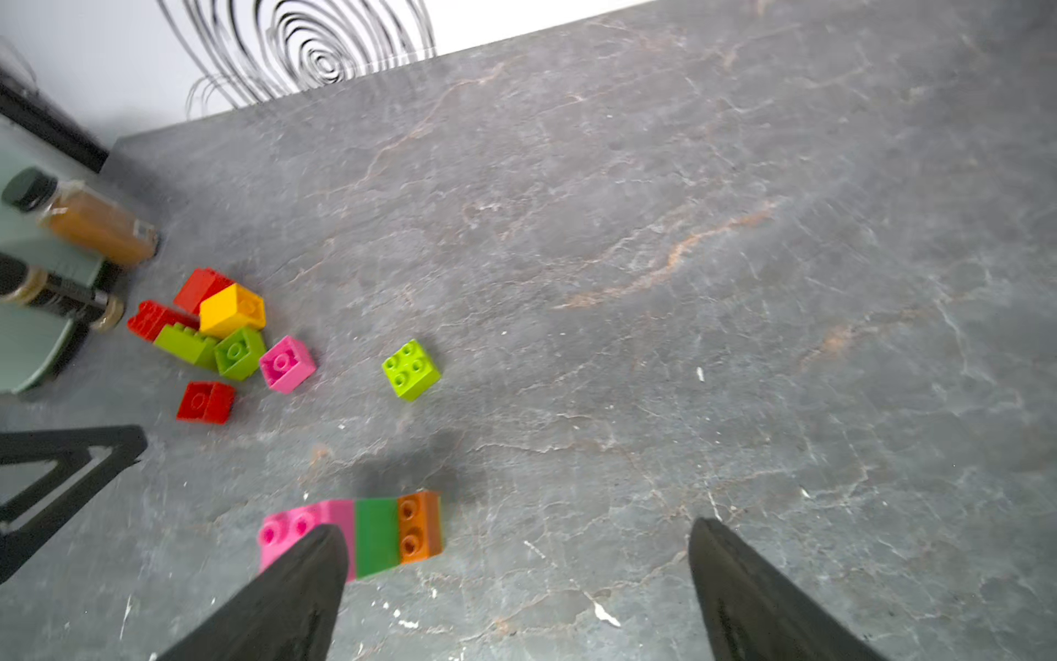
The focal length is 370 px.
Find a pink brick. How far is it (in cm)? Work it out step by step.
Location: (288, 366)
Endpoints: (271, 348), (301, 382)
Apparent size = sqrt((301 - 271)**2 + (382 - 348)**2) = 45 px
True size ~ 4.1 cm
Distance from the camera = focal length * true size / apparent size = 370 * 4.1 / 45 = 33.7 cm
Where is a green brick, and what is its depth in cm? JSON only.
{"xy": [376, 510], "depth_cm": 18.7}
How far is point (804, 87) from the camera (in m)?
0.311
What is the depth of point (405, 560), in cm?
19.6
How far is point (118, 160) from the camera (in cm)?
54.7
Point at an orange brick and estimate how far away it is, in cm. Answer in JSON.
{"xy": [420, 505], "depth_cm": 20.7}
